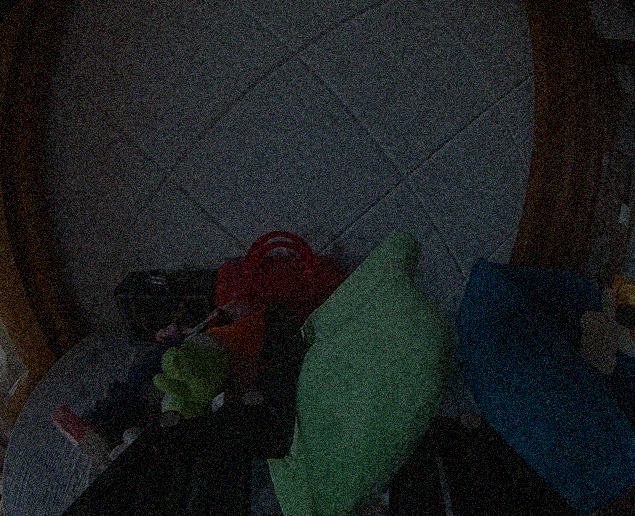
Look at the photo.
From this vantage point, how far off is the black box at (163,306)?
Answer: approximately 56.2 cm
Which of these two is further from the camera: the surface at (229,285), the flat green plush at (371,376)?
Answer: the surface at (229,285)
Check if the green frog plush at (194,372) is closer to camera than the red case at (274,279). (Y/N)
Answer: Y
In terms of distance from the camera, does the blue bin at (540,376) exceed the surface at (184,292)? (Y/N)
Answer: N
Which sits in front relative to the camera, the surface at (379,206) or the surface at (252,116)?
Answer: the surface at (252,116)
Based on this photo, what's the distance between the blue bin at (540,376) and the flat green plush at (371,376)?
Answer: approximately 44.1 cm
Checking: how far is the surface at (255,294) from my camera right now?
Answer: approximately 52.2 cm
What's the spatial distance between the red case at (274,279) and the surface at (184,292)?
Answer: approximately 21.6 cm
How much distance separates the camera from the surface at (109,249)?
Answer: approximately 59.4 cm
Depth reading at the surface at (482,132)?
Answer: approximately 61.6 cm
